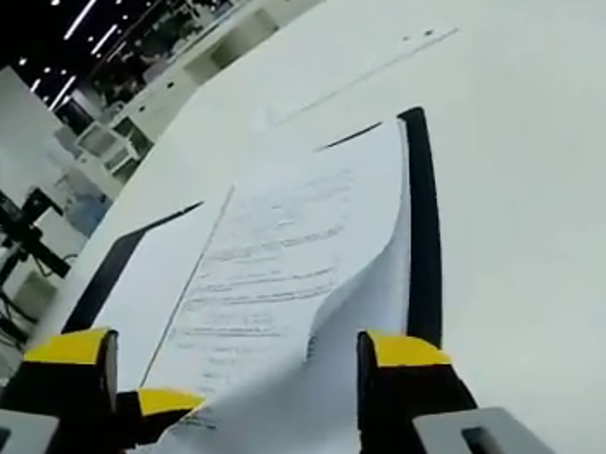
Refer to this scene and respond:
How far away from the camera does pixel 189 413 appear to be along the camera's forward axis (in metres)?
0.17

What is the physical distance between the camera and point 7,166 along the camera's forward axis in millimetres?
3218

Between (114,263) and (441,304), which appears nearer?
(441,304)

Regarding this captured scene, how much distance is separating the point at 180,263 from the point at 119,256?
0.654 feet

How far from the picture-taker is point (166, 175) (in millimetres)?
607

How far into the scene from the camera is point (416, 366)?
0.09 m

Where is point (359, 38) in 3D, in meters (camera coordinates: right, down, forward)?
(0.091, -0.262, 0.469)

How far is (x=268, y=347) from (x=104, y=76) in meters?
5.36

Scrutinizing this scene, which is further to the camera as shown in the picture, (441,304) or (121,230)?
(121,230)

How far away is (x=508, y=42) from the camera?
25.0 centimetres

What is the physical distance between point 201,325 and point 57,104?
5483 millimetres

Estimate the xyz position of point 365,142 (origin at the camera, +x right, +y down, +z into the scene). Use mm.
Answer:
(50, -64, 278)

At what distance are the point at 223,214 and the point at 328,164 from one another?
0.12 m

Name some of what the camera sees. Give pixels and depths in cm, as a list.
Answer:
- folder (418, 208): 21.0 cm

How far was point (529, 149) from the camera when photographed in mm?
181

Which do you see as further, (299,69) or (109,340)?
(299,69)

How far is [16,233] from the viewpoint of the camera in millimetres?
575

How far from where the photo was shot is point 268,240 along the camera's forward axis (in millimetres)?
268
